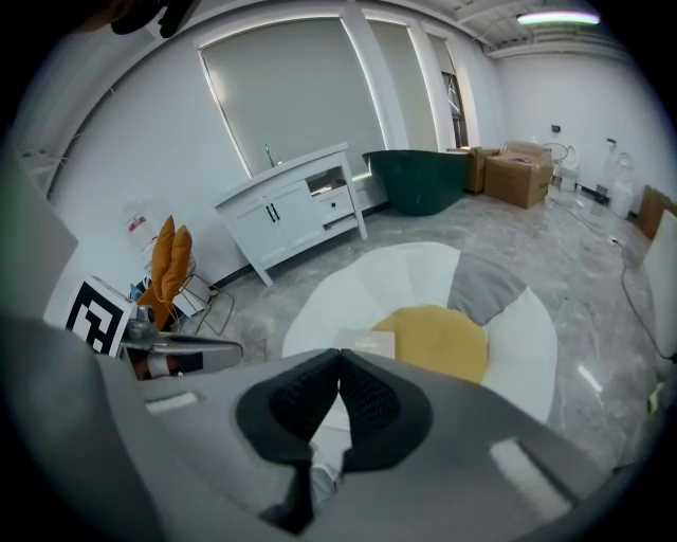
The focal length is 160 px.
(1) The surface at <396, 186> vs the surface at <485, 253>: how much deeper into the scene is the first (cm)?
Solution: Something like 43.2 cm.
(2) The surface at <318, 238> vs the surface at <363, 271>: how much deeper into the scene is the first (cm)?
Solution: Something like 53.7 cm.
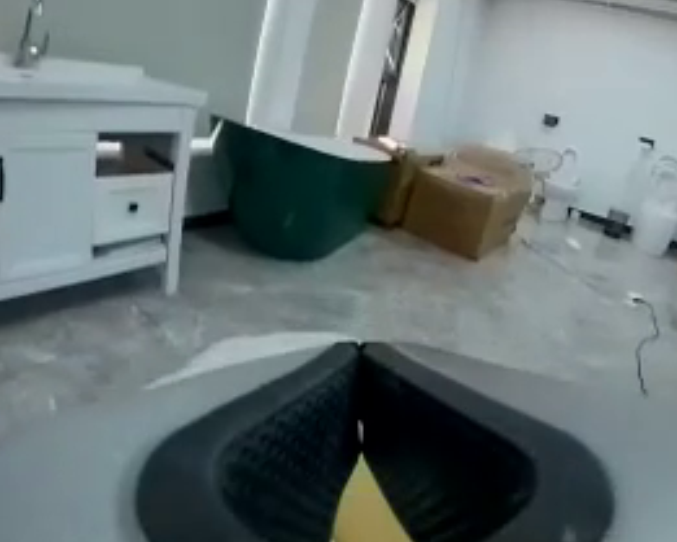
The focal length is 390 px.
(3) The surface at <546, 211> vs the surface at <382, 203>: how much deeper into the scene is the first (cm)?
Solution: Something like 135.1 cm.
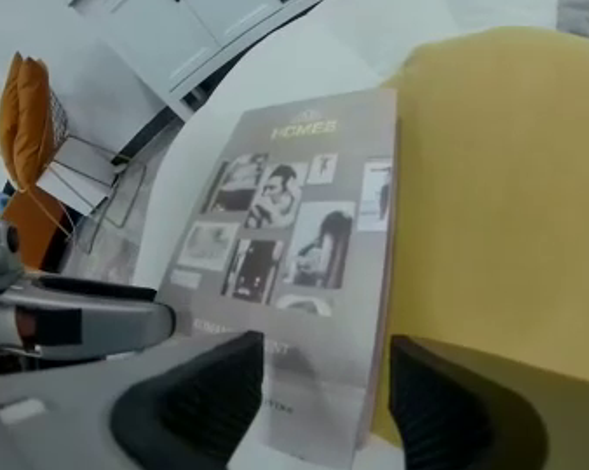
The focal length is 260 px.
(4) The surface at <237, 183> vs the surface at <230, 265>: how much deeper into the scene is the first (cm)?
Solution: Something like 3.7 cm.
